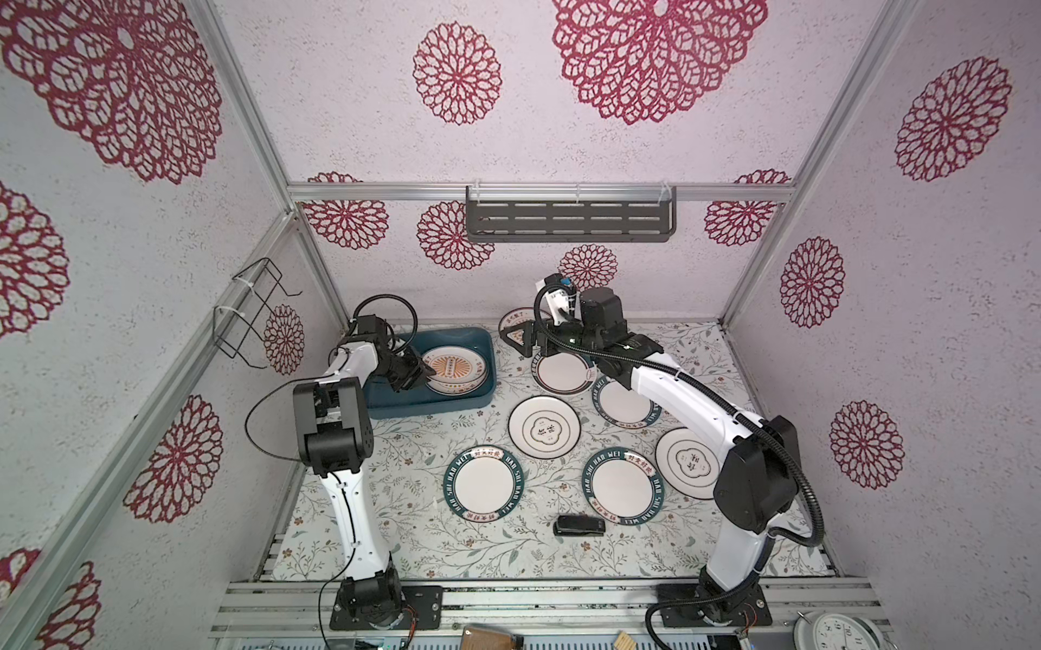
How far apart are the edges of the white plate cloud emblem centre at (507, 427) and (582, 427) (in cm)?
18.6
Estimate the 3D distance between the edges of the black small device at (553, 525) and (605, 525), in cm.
10.8
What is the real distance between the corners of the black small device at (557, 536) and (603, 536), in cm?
9.5
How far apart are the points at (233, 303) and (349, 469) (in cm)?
41.5
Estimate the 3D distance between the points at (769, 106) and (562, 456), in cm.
86.6
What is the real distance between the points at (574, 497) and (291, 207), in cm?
94.6
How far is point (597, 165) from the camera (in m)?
0.929
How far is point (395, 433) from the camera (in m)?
1.002
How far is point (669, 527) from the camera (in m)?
0.852
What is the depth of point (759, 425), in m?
0.498
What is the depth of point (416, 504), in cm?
88.7
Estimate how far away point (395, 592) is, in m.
0.678
